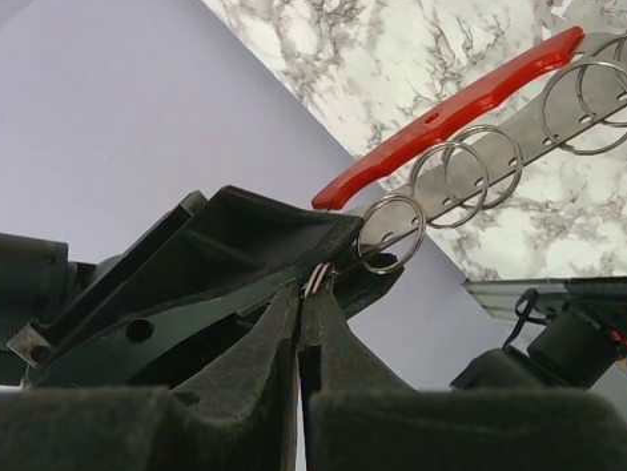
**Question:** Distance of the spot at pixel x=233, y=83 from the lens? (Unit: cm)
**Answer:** Measured from the camera, the spot at pixel x=233, y=83 is 77.6 centimetres away.

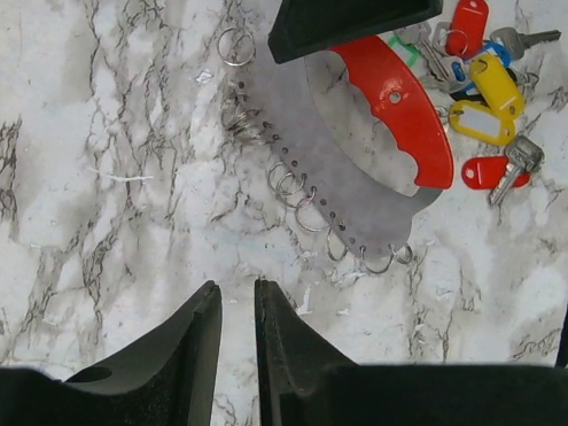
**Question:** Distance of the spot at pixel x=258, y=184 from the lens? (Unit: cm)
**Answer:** Measured from the camera, the spot at pixel x=258, y=184 is 28.6 centimetres away.

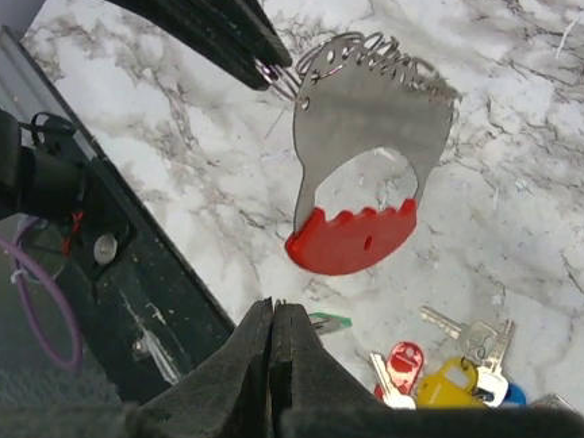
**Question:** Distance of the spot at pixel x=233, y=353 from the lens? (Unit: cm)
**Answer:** Measured from the camera, the spot at pixel x=233, y=353 is 10.1 centimetres away.

